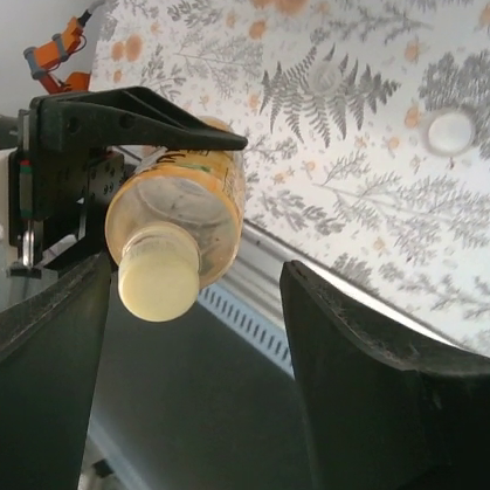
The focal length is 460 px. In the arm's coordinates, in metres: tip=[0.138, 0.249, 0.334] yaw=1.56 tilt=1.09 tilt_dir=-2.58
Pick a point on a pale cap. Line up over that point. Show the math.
Pale cap: pixel (158, 277)
Going straight down, the gripper lands at: (481, 224)
Gap right in the image ≈ -0.020 m
Gap up in the image ≈ -0.006 m
Image right, in the arm's axes = (cos(yaw), sin(yaw)) = (cos(1.56), sin(1.56)) = (0.011, 1.000)
Image up, in the arm's axes = (-sin(yaw), cos(yaw)) = (-1.000, 0.011)
Move = gap right × image right + gap up × image up = -0.020 × (0.011, 1.000) + (-0.006) × (-1.000, 0.011) = (0.006, -0.020) m
Goal = tip + move = (0.138, 0.249) + (0.006, -0.020) = (0.144, 0.229) m
Distance to move = √(0.006² + (-0.020)²) = 0.021 m
Lined up before the move (within 0.02 m)? 0.021 ≥ 0.02, so no
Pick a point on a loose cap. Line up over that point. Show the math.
Loose cap: pixel (451, 130)
Going straight down, the gripper lands at: (481, 224)
Gap right in the image ≈ -0.024 m
Gap up in the image ≈ 0.079 m
Image right, in the arm's axes = (cos(yaw), sin(yaw)) = (cos(1.56), sin(1.56)) = (0.011, 1.000)
Image up, in the arm's axes = (-sin(yaw), cos(yaw)) = (-1.000, 0.011)
Move = gap right × image right + gap up × image up = -0.024 × (0.011, 1.000) + 0.079 × (-1.000, 0.011) = (-0.079, -0.023) m
Goal = tip + move = (0.138, 0.249) + (-0.079, -0.023) = (0.059, 0.226) m
Distance to move = √((-0.079)² + (-0.023)²) = 0.082 m
Lined up before the move (within 0.02 m)? 0.082 ≥ 0.02, so no
